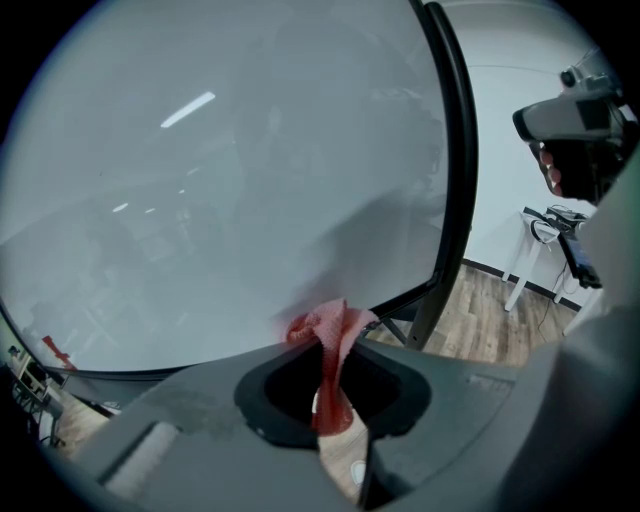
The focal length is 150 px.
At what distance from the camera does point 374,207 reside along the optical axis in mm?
107

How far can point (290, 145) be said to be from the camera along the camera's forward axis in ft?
0.259

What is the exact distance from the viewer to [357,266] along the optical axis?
12.7 centimetres

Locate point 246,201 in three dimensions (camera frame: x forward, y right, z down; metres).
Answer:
(0.095, -0.053, -0.041)

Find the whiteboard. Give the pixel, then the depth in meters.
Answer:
(231,181), 0.088 meters

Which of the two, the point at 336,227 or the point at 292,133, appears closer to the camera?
the point at 292,133

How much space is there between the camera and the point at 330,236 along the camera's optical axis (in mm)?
115

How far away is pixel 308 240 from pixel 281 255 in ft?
0.077

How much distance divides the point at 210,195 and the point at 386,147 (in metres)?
0.140

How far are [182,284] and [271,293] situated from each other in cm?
7.3

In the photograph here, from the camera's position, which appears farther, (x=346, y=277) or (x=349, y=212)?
(x=346, y=277)

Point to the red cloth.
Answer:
[330,335]

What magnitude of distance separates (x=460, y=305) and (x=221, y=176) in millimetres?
1596

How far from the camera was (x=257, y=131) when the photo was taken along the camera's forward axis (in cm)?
6.5

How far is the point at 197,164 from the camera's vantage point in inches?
2.37

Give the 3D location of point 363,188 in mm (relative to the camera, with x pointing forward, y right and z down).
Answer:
(103, 30, -53)

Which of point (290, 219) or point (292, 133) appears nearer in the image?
point (292, 133)

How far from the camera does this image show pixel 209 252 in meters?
0.099

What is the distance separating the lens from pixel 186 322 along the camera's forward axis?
90 mm
